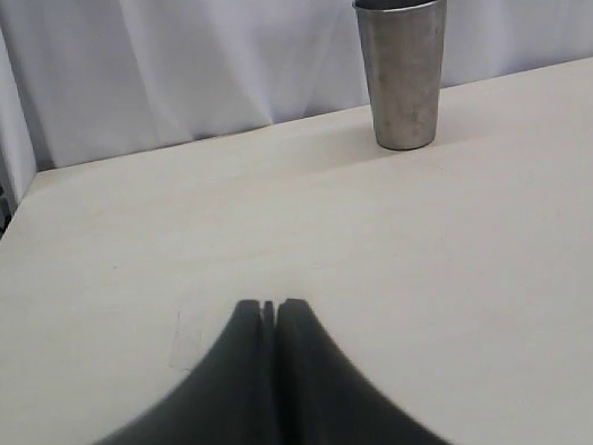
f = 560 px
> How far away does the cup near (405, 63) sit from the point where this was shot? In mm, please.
512 mm
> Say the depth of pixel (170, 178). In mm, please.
598 mm
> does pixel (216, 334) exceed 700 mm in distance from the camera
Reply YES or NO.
NO
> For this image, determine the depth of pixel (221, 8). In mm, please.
592 mm
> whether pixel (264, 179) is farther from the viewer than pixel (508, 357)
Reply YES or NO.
YES
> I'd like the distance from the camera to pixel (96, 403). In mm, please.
350 mm
